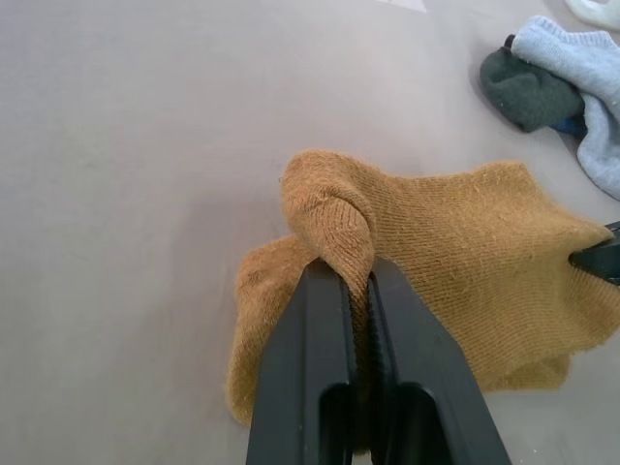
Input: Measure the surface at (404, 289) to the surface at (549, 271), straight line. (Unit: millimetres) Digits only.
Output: 110
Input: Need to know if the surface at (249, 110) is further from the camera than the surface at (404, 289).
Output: yes
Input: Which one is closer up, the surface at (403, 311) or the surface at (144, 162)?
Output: surface at (403, 311)
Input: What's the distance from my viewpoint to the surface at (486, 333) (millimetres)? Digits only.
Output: 123
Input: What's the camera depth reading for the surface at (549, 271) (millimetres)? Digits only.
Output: 151
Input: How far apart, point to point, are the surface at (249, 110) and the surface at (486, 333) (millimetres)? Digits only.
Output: 145
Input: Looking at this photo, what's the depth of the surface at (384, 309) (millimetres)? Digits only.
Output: 69
